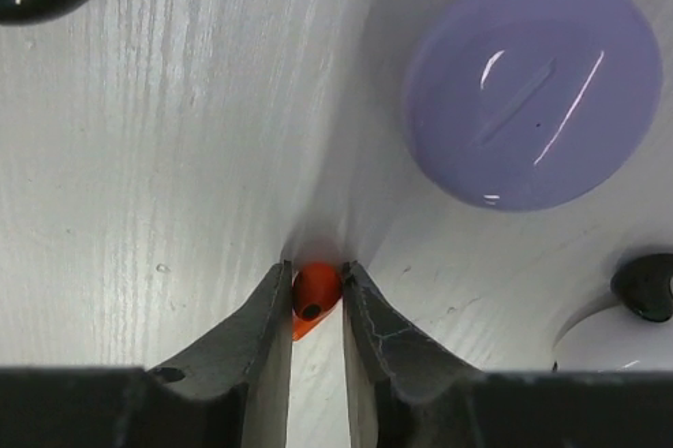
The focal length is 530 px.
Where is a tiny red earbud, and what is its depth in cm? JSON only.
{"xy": [314, 291], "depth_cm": 14.4}
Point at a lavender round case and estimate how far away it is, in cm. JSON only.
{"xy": [533, 89], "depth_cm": 9.7}
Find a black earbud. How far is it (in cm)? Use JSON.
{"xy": [666, 280], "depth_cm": 13.7}
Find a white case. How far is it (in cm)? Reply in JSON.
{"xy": [612, 355], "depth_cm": 14.4}
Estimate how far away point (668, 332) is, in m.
0.138
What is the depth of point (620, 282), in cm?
13.9
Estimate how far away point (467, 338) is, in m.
0.163
